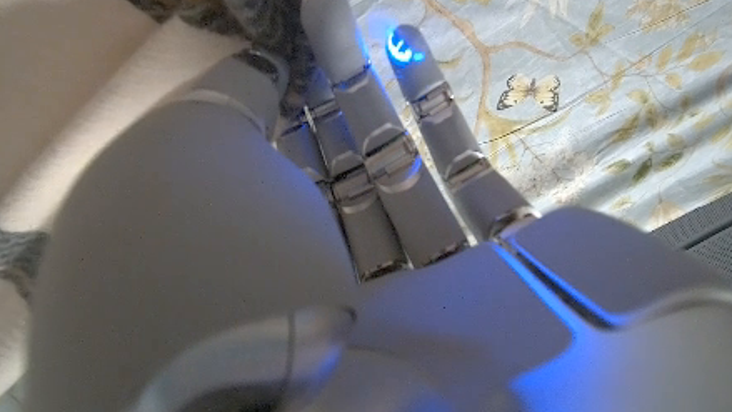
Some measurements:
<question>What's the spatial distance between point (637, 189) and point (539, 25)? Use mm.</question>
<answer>~284 mm</answer>
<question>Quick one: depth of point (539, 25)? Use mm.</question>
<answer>~471 mm</answer>
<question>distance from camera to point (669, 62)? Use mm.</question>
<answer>~500 mm</answer>
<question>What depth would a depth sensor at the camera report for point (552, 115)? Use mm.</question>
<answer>~522 mm</answer>
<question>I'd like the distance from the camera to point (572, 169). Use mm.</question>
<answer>~557 mm</answer>
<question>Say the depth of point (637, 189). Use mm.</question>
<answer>~574 mm</answer>
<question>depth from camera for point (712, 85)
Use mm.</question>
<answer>~515 mm</answer>
